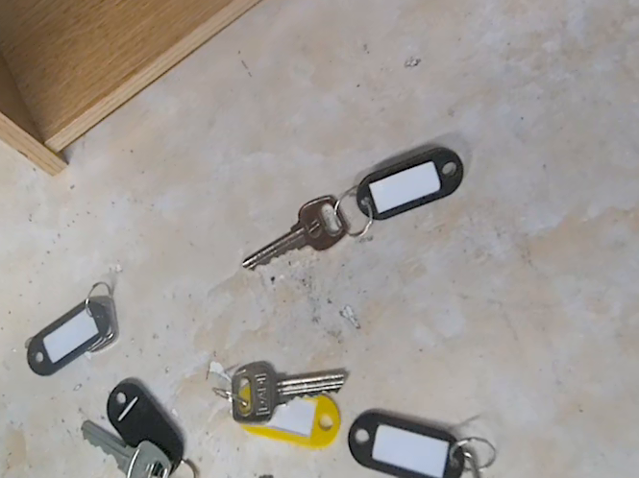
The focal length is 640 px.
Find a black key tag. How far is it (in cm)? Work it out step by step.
Pixel: (416, 180)
Endpoints: (359, 206), (460, 160)
Size in pixels = sqrt((460 - 359)^2 + (206 - 160)^2) = 111 px
True size: about 4.9 cm
Distance from the camera = focal length * true size / size in pixels = 640 * 4.9 / 111 = 28.3 cm
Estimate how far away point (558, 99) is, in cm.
29.0
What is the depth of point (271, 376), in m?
0.296
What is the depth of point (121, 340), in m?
0.323
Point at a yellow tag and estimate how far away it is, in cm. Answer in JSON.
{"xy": [307, 420], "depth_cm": 28.7}
